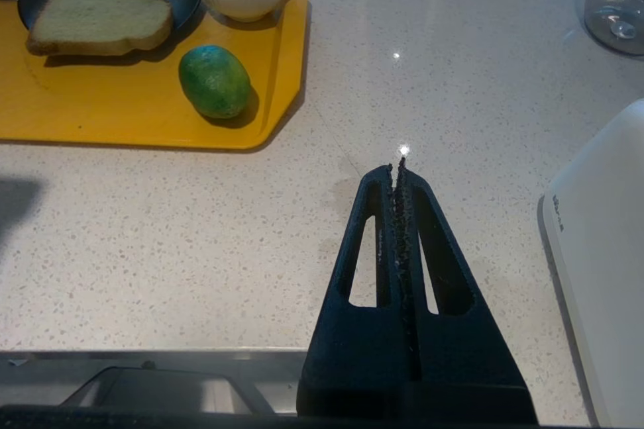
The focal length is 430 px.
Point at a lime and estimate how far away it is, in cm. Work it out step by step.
Pixel: (212, 71)
Opposite edges: (190, 50), (240, 113)
Span in the image = √((240 - 190)² + (113 - 50)²) = 80 px
True span ≈ 7.1 cm
Depth = focal length × true span / span in the image = 430 × 7.1 / 80 = 38.2 cm
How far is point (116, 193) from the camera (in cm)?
38.4
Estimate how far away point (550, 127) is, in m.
0.44
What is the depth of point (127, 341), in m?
0.32
